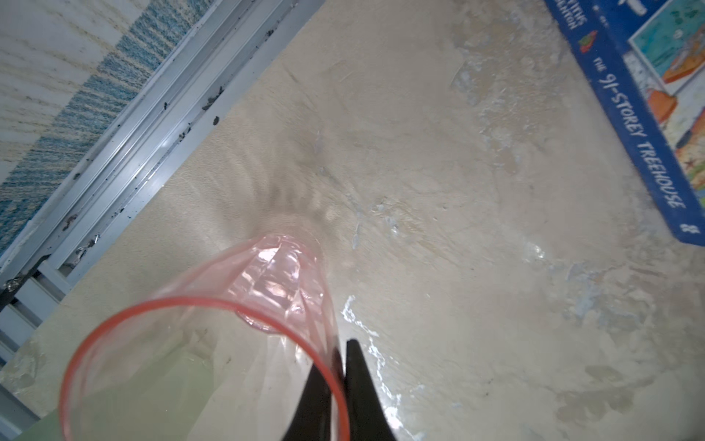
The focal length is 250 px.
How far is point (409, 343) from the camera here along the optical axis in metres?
0.178

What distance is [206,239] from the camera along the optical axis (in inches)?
6.61

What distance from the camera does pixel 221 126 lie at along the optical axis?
160 mm

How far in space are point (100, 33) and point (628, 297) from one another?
15.23 inches

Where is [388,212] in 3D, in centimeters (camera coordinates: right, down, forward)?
(3.4, -0.1, 16.6)

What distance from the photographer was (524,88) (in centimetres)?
15.6

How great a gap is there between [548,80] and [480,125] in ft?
0.159

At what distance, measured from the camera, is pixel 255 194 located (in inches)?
6.47

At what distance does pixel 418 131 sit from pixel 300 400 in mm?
148

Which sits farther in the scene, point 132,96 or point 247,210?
point 132,96

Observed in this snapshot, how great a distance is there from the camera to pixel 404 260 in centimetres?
17.0

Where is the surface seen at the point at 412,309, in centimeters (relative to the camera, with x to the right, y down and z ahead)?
(5.2, 6.4, 17.4)

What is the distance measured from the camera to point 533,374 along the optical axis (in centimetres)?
18.0

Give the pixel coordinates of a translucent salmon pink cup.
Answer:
[267,282]

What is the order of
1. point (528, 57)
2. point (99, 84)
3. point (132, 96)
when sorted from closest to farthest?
point (528, 57)
point (99, 84)
point (132, 96)

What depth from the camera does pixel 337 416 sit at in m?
0.074

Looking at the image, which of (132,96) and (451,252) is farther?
(132,96)

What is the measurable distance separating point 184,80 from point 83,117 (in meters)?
0.076
